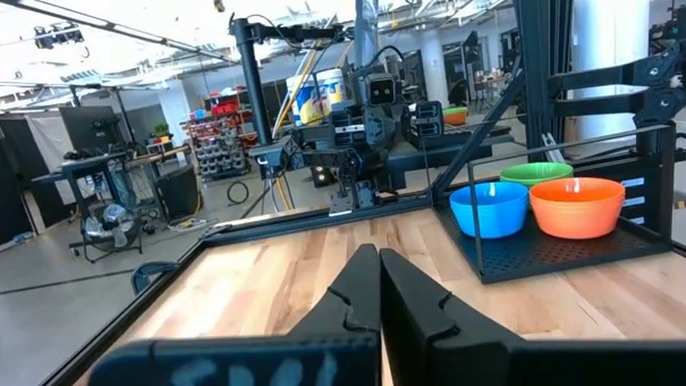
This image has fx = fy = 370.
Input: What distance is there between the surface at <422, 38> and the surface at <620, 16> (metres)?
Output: 1.69 m
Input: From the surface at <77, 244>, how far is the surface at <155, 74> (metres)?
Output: 2.08 m
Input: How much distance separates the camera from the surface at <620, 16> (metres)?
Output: 3.01 m
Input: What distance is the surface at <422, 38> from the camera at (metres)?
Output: 3.78 m
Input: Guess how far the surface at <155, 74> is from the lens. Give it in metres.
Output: 4.30 m
